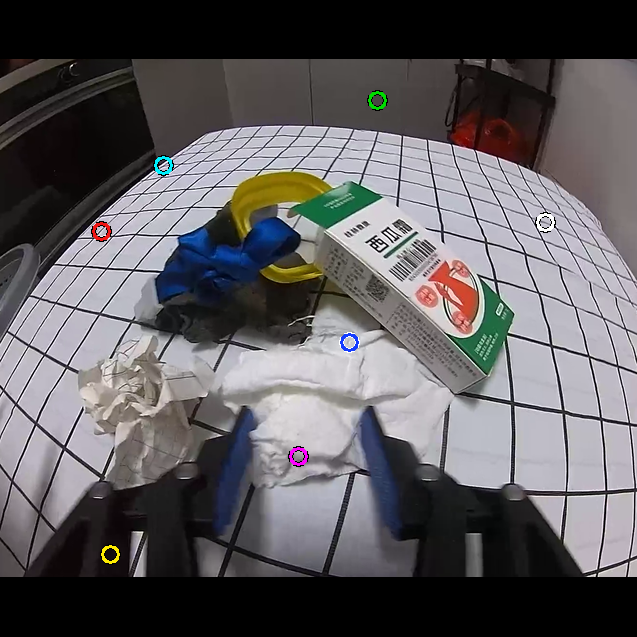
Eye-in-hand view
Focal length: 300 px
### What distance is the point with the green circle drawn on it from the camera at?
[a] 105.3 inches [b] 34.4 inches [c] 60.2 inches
b

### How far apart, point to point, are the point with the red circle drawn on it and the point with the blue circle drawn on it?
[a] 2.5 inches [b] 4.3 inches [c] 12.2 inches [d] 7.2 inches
c

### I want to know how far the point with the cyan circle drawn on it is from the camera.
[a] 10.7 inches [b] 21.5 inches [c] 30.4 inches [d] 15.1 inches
d

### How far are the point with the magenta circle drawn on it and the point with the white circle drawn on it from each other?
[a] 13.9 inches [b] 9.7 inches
a

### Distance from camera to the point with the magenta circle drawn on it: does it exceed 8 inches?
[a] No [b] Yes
a

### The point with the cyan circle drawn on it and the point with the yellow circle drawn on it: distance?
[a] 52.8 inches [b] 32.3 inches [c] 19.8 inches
c

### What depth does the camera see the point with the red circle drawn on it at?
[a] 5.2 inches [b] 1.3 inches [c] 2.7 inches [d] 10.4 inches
d

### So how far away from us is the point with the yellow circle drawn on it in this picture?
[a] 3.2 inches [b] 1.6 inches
b

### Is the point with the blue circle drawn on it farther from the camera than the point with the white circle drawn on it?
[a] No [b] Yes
a

